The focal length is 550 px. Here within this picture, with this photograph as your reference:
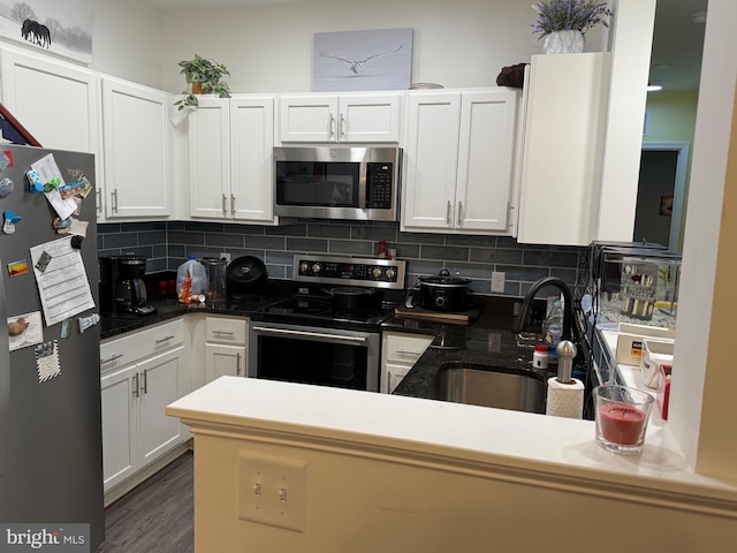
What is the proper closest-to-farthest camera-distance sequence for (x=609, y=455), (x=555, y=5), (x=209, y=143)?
(x=609, y=455)
(x=555, y=5)
(x=209, y=143)

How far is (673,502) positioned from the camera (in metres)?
0.72

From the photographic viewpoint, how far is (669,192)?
5.78m

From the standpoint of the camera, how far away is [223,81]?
3.56 metres

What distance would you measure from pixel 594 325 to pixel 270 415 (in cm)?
130

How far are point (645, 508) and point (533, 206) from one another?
211 centimetres

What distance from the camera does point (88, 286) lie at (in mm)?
2156

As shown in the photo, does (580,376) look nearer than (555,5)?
Yes

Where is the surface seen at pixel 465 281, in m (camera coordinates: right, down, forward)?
(0.55, 0.03, 3.11)

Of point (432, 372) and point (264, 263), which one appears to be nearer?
point (432, 372)

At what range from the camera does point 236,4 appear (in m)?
3.43

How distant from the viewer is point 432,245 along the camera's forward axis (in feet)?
11.0

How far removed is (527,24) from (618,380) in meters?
2.33

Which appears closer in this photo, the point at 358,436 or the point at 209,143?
the point at 358,436

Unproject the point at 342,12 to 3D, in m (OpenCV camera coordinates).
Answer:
(-0.16, -1.60, 3.30)

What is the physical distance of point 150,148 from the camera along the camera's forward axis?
3152 millimetres

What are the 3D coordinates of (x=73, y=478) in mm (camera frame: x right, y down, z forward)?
(-1165, 797, 2154)

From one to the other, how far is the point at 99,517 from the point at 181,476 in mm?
695

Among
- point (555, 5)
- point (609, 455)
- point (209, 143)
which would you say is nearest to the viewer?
point (609, 455)

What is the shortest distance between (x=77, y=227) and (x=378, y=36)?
2.04 meters

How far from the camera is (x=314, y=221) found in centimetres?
352

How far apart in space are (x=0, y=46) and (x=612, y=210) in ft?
8.71

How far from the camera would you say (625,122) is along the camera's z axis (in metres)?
2.39
